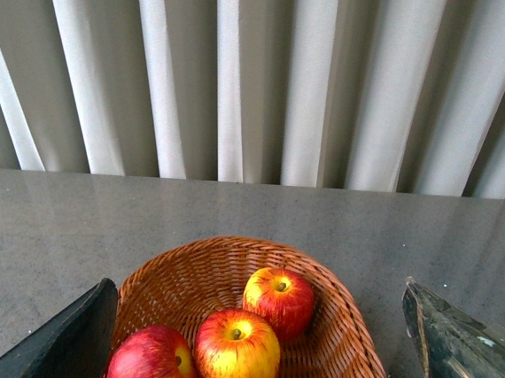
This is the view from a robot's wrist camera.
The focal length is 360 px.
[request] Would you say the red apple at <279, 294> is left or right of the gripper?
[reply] right
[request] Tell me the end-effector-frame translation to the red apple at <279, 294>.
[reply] 1.7 in right, then 6.4 in down, then 7.0 in forward
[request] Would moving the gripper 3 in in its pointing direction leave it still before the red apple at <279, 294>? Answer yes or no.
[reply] yes
